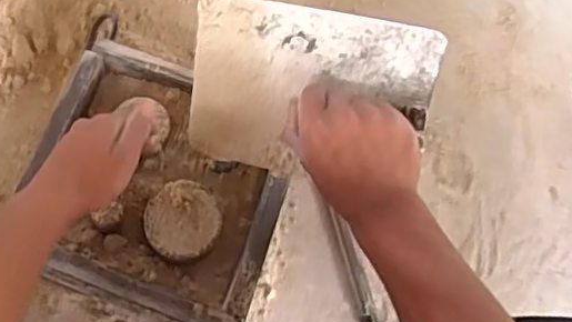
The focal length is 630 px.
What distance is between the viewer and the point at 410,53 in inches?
21.30

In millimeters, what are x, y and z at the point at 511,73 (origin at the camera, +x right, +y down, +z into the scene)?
(295, -121, 900)

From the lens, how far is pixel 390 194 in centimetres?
48.1

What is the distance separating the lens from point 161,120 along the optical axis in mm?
623

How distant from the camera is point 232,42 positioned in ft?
1.845

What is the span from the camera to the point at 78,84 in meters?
0.620

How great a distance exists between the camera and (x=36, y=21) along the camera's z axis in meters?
0.734

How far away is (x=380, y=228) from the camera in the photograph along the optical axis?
0.469 m

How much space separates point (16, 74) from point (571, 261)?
704 mm

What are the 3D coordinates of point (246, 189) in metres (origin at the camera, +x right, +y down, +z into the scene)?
(-0.044, 0.029, 0.669)

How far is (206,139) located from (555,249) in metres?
0.467

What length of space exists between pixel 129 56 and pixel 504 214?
1.622 feet

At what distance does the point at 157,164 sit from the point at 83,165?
0.526 feet

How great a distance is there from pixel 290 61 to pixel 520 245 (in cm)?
42.0

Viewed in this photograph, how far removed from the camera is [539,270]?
32.44 inches

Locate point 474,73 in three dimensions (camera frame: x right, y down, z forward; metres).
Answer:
(0.248, -0.121, 0.897)

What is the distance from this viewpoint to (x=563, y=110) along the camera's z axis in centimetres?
89.3

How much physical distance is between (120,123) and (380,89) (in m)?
0.225
